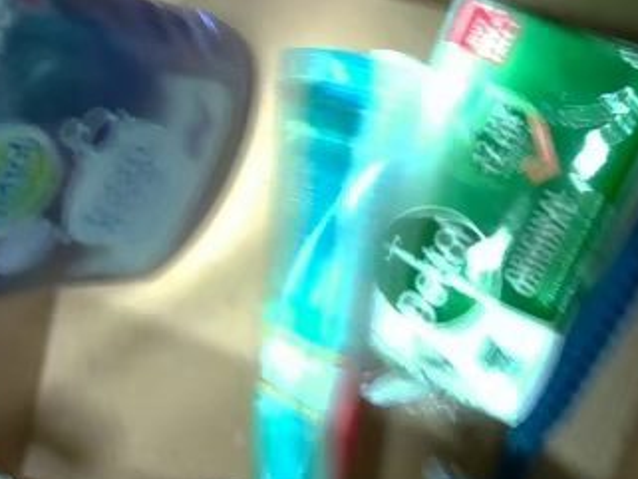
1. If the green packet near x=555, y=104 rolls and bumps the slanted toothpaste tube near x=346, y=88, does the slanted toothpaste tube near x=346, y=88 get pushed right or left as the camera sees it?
Left.
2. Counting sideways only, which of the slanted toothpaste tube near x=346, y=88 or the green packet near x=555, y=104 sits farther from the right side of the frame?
The slanted toothpaste tube.
